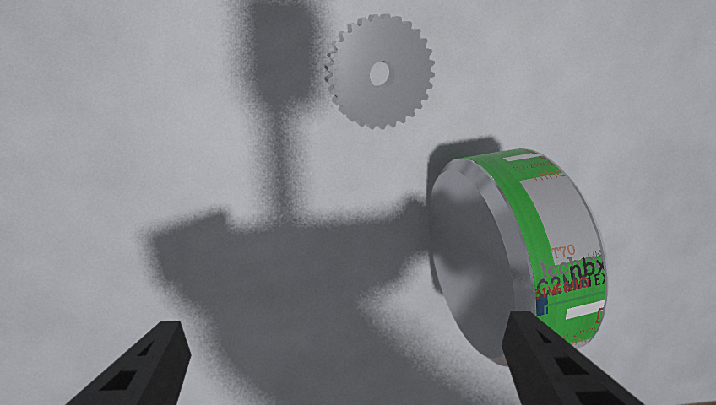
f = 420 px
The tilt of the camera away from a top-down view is 26 deg.
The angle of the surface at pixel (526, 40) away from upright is 90 deg.
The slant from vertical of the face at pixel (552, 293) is 78 deg.
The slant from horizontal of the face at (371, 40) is 0 deg.
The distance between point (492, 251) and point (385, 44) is 9.0 cm.
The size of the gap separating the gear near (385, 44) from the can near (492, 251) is 2.5 cm.
